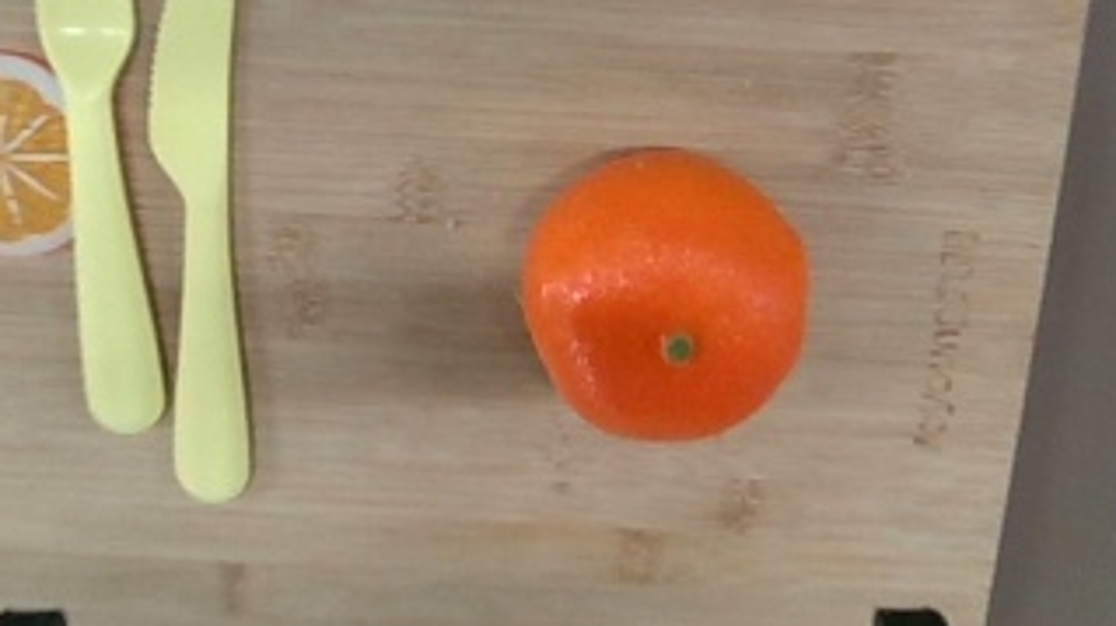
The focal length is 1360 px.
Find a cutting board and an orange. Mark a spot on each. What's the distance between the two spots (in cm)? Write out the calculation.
Cutting board: at (446, 50), depth: about 36.9 cm
Orange: at (662, 288), depth: about 32.9 cm
Difference across the image: about 8.2 cm
Depth difference = 36.9 - 32.9 = 4.0 cm
Distance = sqrt(difference across the image^2 + depth difference^2) = sqrt(8.2^2 + 4.0^2) = 9.1 cm
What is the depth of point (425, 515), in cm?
40.6
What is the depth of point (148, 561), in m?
0.409
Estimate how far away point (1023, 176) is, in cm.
37.9
